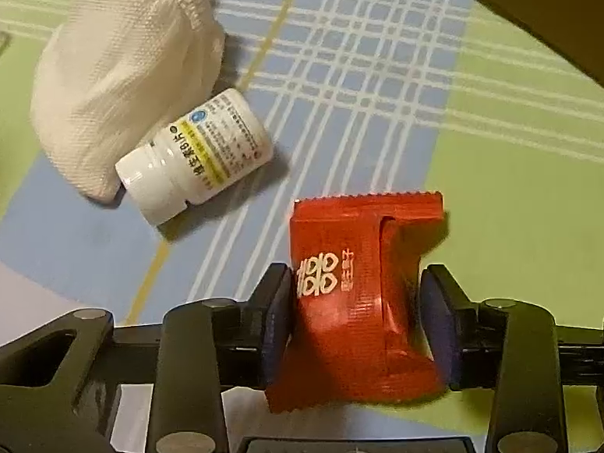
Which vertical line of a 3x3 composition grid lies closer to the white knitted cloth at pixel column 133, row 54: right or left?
Left.
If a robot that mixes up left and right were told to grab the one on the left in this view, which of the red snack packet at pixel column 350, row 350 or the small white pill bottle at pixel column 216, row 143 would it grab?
The red snack packet.
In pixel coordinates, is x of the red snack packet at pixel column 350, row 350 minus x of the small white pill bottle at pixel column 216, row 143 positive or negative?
Positive.
